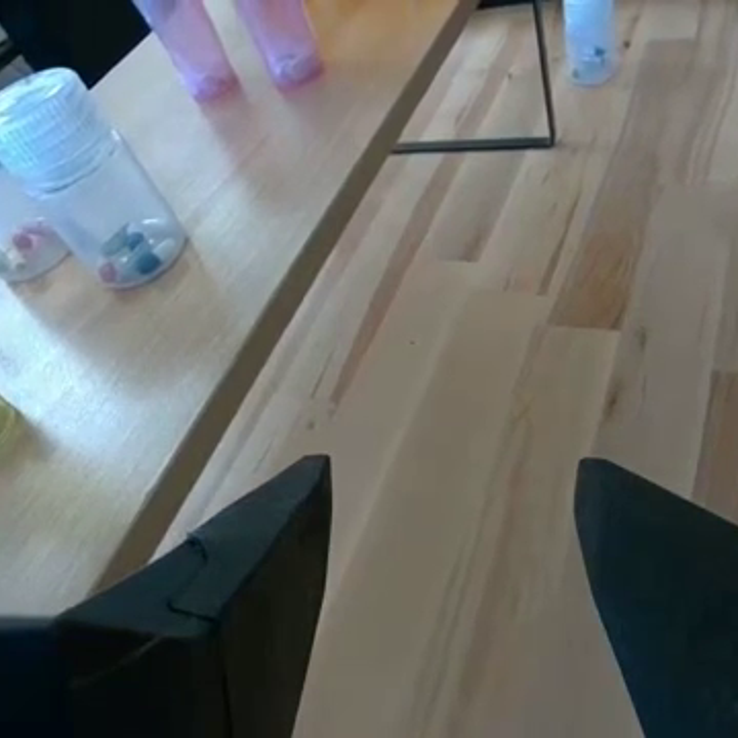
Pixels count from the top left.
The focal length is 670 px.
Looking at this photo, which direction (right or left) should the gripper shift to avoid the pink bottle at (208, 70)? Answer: right
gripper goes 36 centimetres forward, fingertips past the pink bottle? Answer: Yes.
